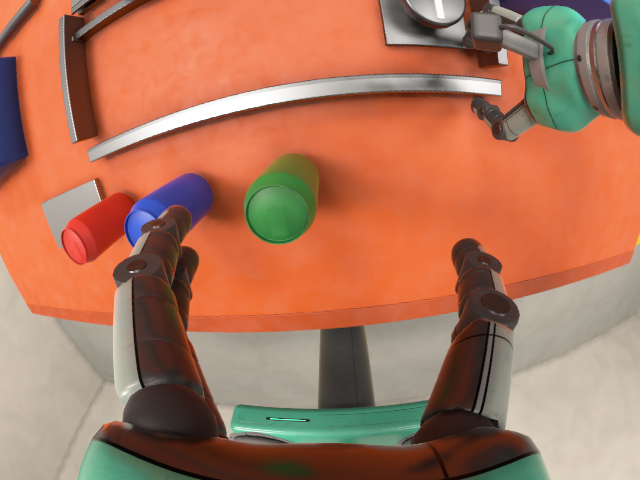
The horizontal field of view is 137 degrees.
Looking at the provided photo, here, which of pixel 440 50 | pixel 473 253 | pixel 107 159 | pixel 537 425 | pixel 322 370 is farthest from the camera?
pixel 537 425

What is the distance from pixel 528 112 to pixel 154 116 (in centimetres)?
38.6

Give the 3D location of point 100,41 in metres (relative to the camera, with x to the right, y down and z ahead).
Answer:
(-0.304, -0.275, 0.205)

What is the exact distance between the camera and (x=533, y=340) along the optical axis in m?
1.63

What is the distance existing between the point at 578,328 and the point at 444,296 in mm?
2730

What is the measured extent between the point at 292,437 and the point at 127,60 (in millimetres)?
750

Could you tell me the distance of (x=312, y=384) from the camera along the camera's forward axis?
5.908 feet

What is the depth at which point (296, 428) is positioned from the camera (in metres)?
0.49

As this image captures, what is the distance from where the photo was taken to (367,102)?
0.863 feet

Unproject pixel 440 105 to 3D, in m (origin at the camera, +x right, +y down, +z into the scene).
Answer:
(0.138, -0.154, 0.259)

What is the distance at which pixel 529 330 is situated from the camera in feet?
5.13

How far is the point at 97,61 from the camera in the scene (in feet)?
0.72

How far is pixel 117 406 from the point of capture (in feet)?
6.31

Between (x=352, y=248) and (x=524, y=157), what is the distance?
0.904 feet

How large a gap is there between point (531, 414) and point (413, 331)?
5.086 ft

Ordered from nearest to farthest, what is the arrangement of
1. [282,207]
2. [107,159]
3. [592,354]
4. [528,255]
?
1. [282,207]
2. [107,159]
3. [528,255]
4. [592,354]

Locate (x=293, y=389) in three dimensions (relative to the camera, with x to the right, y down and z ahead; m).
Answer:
(-0.205, 1.159, 1.846)

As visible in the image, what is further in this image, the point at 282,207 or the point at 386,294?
the point at 386,294

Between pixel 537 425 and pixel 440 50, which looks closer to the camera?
pixel 440 50

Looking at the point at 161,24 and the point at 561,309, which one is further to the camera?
the point at 561,309

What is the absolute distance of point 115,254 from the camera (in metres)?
0.36

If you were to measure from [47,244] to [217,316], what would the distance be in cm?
43.7

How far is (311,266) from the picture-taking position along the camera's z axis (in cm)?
36.3
